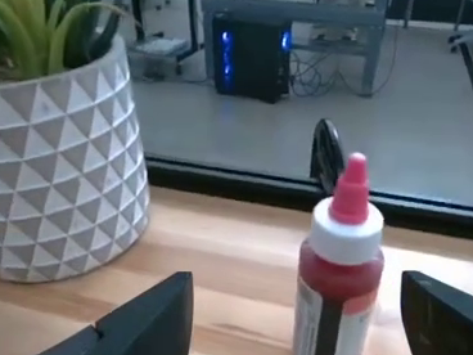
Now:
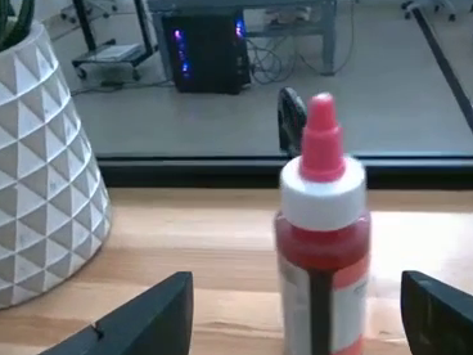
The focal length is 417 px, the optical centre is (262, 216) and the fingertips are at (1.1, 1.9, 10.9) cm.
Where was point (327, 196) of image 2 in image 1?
[349, 237]
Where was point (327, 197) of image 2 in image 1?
[349, 237]
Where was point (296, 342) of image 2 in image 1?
[302, 354]
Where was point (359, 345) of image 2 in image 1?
out of view
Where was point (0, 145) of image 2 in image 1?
[74, 143]
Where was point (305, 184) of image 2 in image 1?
[333, 224]
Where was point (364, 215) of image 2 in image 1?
[379, 255]
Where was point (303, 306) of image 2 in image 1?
[313, 325]
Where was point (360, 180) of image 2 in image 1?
[380, 226]
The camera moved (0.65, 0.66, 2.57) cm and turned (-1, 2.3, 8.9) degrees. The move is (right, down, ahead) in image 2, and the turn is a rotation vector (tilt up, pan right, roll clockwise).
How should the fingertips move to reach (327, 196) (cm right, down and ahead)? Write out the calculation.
Same point in image 1: (349, 237)
Lens distortion: small
Without the rotation = (349, 237) rotated by (1, -2.3, -8.9) degrees = (333, 217)
Disparity in y = 217 − 196 = 21 px
Pixels from centre = 217 − 216 = 1 px
Depth = (focal length × move down − pixels from centre × move ahead) ÷ disparity = (417 × 0.66 − 1 × 2.57) ÷ 21 = (275.22 − 2.57) ÷ 21 = 272.65 ÷ 21 = 13.0 cm
Right of the camera = (x − centre x) × depth ÷ focal length = (327 − 262) × 13.0 ÷ 417 = 2.0 cm
Down from the camera = (y − centre y) × depth ÷ focal length = (196 − 216) × 13.0 ÷ 417 = -0.6 cm
Offset = (right, down, depth) − fingertips = (2.0, -0.6, 13.0) − (1.1, 1.9, 10.9) = (0.9, -2.5, 2.1) cm
Between the fingers? no
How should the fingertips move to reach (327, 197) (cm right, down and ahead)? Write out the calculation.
Same point in image 1: (349, 237)
Lens distortion: small
Without the rotation = (349, 237) rotated by (1, -2.3, -8.9) degrees = (333, 217)
Disparity in y = 217 − 197 = 20 px
Pixels from centre = 217 − 216 = 1 px
Depth = (focal length × move down − pixels from centre × move ahead) ÷ disparity = (417 × 0.66 − 1 × 2.57) ÷ 20 = (275.22 − 2.57) ÷ 20 = 272.65 ÷ 20 = 13.6 cm
Right of the camera = (x − centre x) × depth ÷ focal length = (327 − 262) × 13.6 ÷ 417 = 2.1 cm
Down from the camera = (y − centre y) × depth ÷ focal length = (197 − 216) × 13.6 ÷ 417 = -0.6 cm
Offset = (right, down, depth) − fingertips = (2.1, -0.6, 13.6) − (1.1, 1.9, 10.9) = (1.0, -2.5, 2.7) cm
Between the fingers? no
